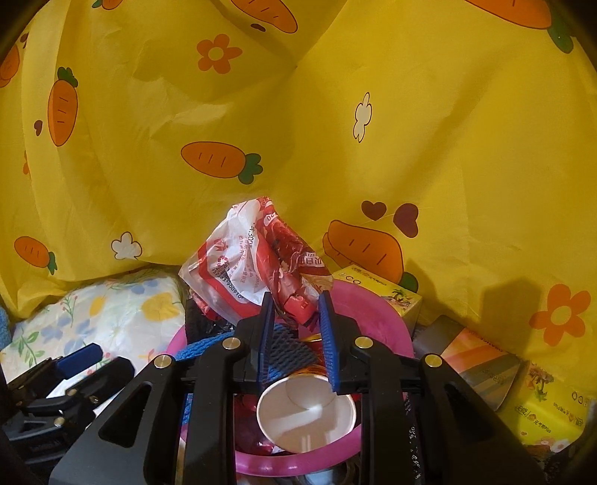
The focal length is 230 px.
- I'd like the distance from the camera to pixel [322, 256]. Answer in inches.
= 17.5
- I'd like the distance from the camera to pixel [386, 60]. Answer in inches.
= 8.0
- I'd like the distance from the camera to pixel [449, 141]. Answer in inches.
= 7.6
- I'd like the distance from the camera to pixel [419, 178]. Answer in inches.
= 9.7
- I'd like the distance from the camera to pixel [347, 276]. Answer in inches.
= 15.0
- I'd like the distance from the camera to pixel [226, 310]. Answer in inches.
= 5.2
